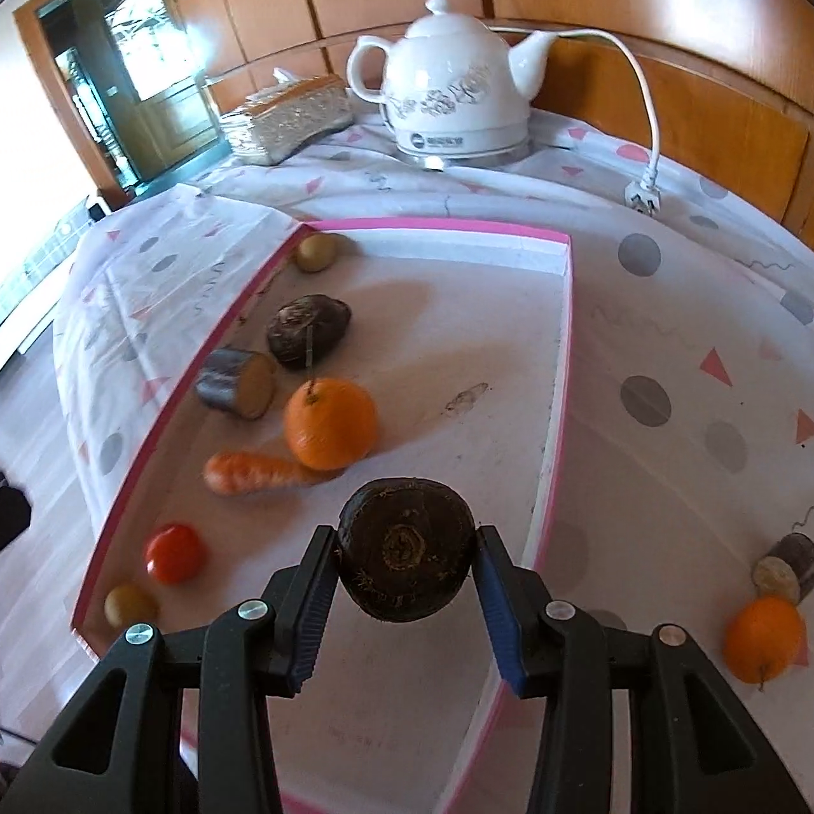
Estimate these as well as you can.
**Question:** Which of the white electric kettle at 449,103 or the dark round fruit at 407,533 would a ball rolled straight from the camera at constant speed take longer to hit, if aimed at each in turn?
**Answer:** the white electric kettle

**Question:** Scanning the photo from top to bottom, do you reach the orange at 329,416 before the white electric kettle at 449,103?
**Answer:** no

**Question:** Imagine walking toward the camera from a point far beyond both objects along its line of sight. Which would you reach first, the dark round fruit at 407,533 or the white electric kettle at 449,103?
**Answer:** the white electric kettle

